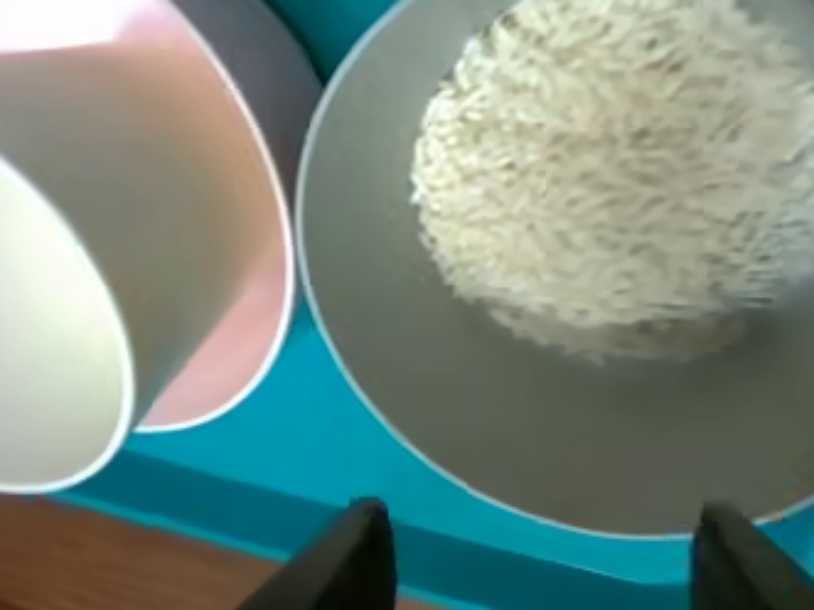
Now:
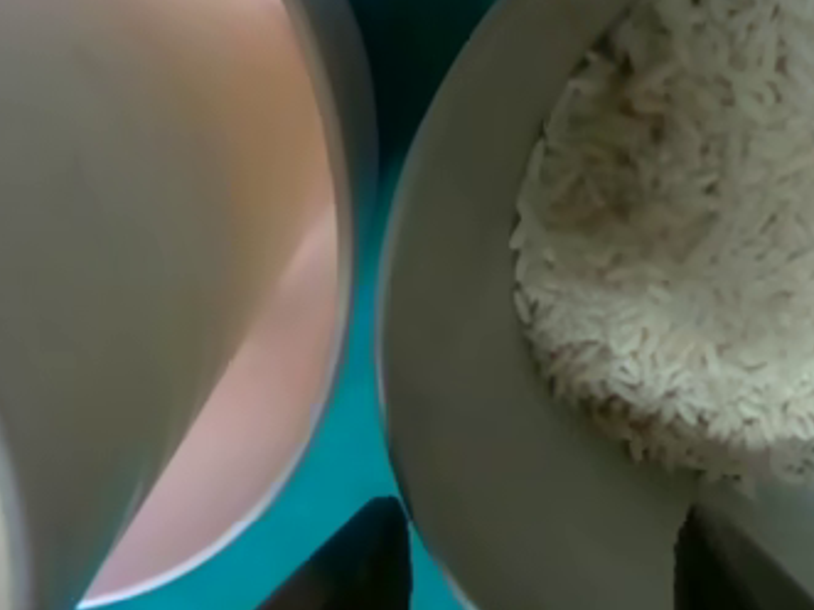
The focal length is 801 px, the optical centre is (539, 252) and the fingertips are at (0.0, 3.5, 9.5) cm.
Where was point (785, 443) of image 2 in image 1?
[612, 326]
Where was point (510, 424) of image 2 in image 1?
[426, 311]
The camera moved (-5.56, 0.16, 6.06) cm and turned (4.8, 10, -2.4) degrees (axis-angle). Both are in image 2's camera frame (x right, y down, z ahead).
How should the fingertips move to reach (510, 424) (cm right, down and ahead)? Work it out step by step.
Match in image 1: (426, 311)
Lens distortion: small
Without the rotation = (426, 311) rotated by (-4.8, -10, 2.4) degrees = (272, 375)
Disparity in x = 272 - 510 = -238 px
Pixels from centre = 272 - 539 = -267 px
Depth = (focal length * move right - pixels from centre * move ahead) / disparity = (801 * (-5.56) - (-267) * 6.06) / (-238) = (-4453.56 - (-1618.02)) / (-238) = -2835.54 / (-238) = 11.9 cm
Right of the camera = (x - centre x) * depth / focal length = (510 - 539) * 11.9 / 801 = -0.4 cm
Down from the camera = (y - centre y) * depth / focal length = (424 - 252) * 11.9 / 801 = 2.6 cm
Offset = (right, down, depth) - fingertips = (-0.4, 2.6, 11.9) - (0.0, 3.5, 9.5) = (-0.4, -0.9, 2.4) cm
Between the fingers? no
